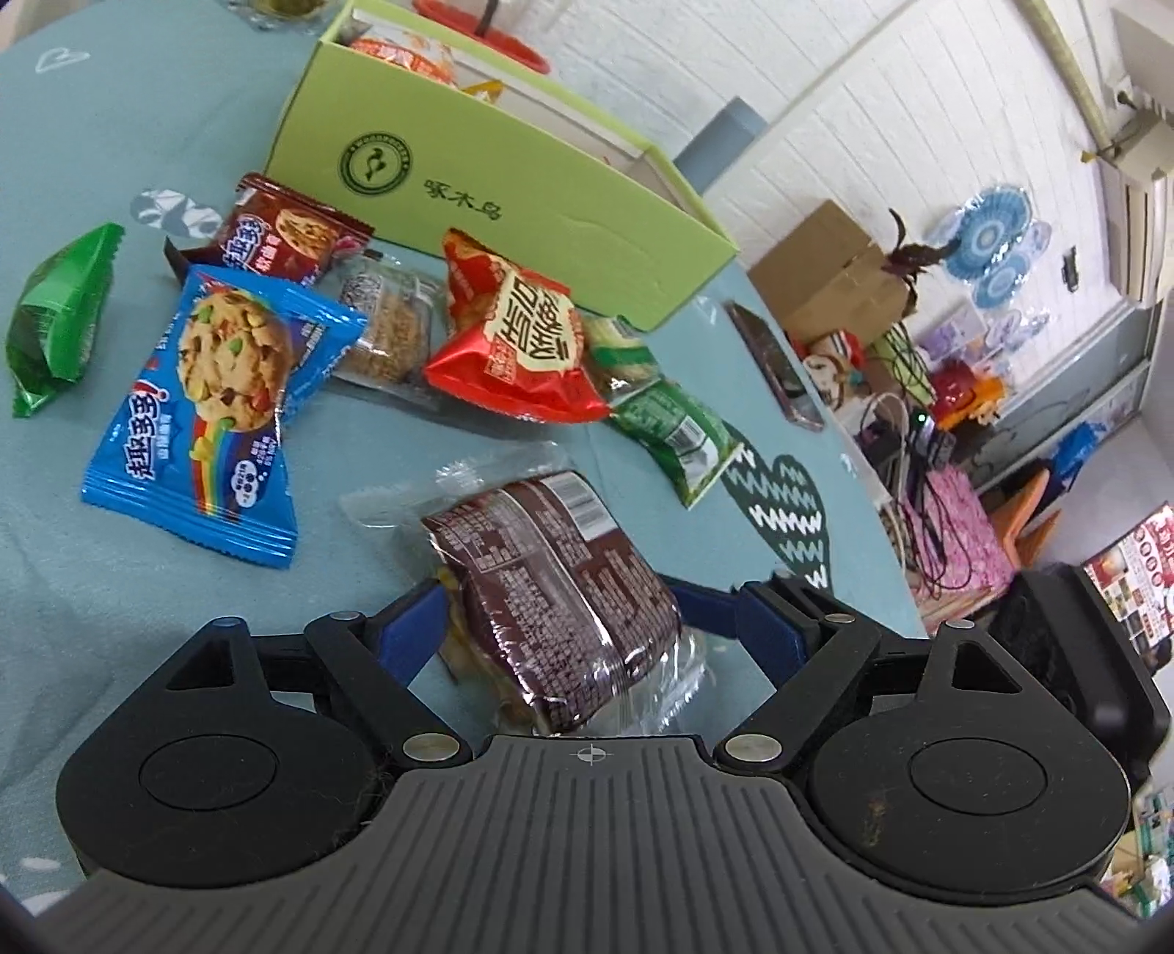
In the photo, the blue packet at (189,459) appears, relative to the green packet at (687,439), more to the left.
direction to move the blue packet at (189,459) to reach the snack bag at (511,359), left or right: right
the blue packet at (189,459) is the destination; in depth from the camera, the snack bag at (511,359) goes closer
